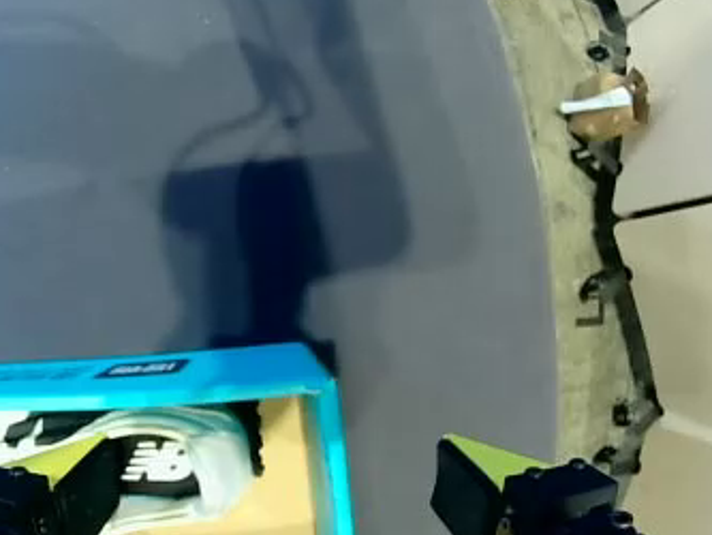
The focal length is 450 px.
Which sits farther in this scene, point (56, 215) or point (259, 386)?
point (56, 215)

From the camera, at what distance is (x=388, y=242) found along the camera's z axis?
36.8 centimetres

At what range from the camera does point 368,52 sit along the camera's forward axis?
0.375 m

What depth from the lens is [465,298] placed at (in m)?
0.380

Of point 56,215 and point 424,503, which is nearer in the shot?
point 56,215

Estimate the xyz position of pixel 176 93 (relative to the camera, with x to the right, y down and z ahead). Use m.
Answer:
(-0.146, -0.148, 0.339)

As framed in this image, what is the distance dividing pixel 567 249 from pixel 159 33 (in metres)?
1.295

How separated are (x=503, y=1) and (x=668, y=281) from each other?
1.048m

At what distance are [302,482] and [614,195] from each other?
1286mm

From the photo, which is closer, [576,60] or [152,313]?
[152,313]

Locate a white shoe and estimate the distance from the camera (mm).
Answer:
(157, 454), 275 mm

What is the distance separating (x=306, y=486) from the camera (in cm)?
34.1

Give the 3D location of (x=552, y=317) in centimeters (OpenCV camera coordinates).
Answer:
(18.8, 4.6, 39.9)

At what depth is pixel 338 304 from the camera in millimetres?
357

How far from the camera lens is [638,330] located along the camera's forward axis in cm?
136.7

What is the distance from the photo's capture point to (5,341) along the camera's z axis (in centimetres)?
29.6

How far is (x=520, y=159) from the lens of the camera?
1.314 ft

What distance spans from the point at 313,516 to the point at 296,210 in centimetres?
25.6
